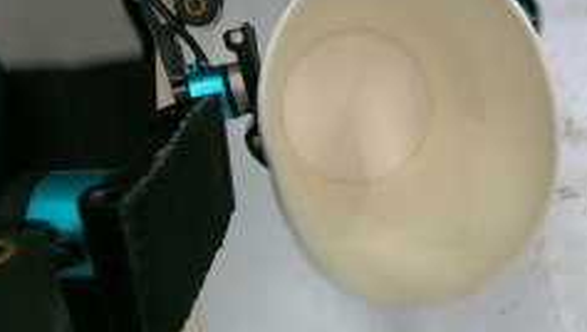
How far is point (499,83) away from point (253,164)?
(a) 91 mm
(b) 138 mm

(b) 138 mm

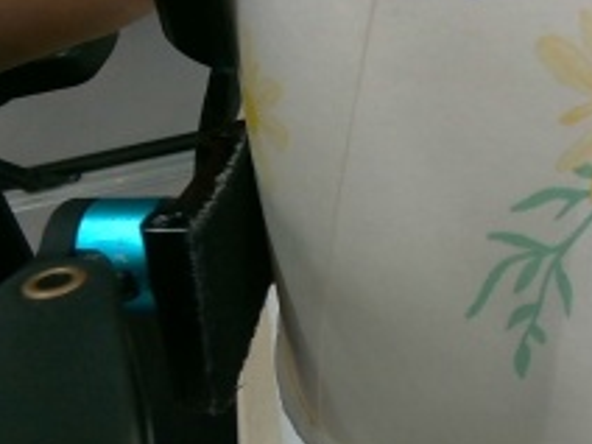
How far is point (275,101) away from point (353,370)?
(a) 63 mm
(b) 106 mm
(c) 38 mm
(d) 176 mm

(c) 38 mm

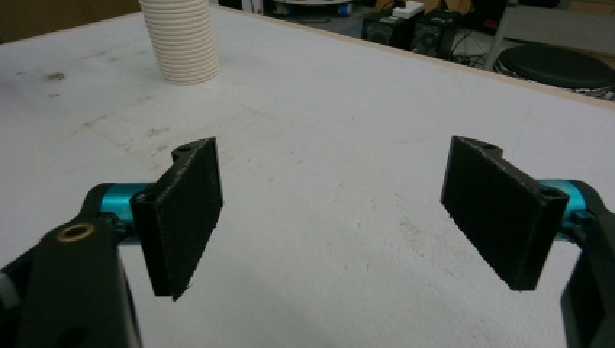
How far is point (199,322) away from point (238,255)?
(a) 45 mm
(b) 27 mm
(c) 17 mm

(a) 45 mm

